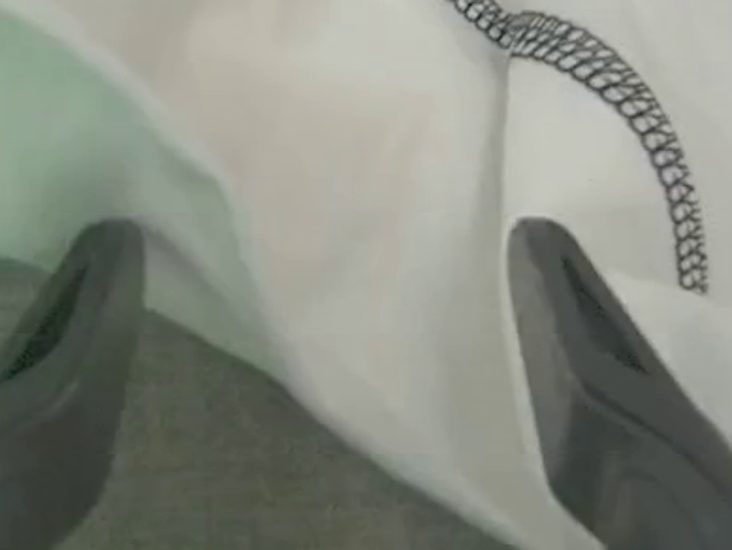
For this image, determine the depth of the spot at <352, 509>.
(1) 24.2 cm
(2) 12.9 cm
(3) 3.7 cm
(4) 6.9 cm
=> 2
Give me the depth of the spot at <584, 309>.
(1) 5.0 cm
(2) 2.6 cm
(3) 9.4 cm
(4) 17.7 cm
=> 3
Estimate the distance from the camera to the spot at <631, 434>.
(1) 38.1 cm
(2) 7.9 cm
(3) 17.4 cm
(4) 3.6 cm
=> 2
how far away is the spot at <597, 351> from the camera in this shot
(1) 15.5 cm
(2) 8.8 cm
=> 2
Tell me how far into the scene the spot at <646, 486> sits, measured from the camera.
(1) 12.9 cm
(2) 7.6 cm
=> 2
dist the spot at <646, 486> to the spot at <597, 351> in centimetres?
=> 1.5 cm.
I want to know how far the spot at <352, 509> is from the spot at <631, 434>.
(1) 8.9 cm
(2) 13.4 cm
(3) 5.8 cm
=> 3
